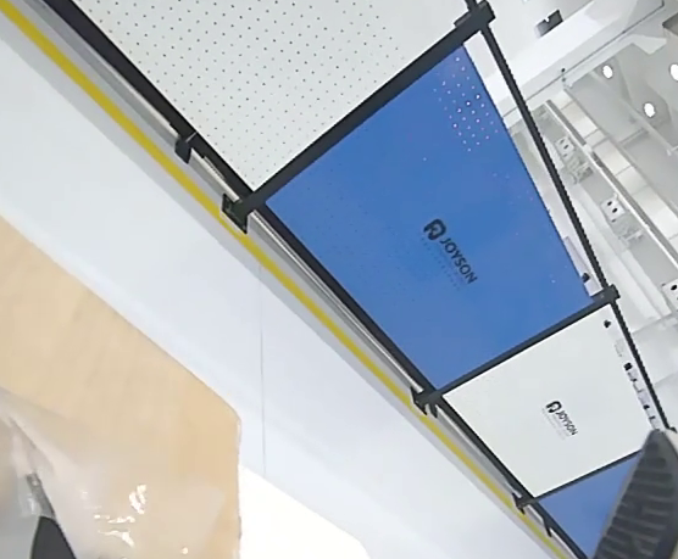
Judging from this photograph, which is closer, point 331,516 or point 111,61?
point 331,516

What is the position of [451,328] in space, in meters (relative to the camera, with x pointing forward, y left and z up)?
(3.032, -0.544, -0.289)

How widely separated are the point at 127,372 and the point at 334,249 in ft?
8.194

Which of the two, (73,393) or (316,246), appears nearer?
(73,393)

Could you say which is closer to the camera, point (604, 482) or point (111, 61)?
point (111, 61)

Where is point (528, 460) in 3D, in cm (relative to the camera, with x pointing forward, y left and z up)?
(371.5, -122.2, -123.3)

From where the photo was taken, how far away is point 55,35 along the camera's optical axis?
2.058 meters

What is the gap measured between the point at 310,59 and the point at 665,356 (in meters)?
5.638

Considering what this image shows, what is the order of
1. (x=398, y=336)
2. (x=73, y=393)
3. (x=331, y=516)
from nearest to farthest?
1. (x=73, y=393)
2. (x=331, y=516)
3. (x=398, y=336)

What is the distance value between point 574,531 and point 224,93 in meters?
3.919

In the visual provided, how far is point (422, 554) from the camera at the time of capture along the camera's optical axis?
6.784ft

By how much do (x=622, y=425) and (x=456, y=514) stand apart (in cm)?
160.9

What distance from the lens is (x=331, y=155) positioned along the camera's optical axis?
2467 millimetres

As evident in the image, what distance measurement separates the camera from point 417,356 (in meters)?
3.132

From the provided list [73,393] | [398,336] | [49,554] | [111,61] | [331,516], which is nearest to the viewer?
[49,554]

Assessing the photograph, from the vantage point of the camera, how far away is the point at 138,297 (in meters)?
1.584

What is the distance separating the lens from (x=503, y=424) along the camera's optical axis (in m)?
3.502

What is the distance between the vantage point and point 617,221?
6.914 meters

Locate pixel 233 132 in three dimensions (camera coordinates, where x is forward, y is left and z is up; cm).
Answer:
(238.3, 41.5, 51.5)

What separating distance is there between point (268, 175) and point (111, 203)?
848mm

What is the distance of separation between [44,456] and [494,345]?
10.323ft

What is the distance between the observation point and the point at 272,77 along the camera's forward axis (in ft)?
7.497

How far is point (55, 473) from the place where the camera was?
0.115m
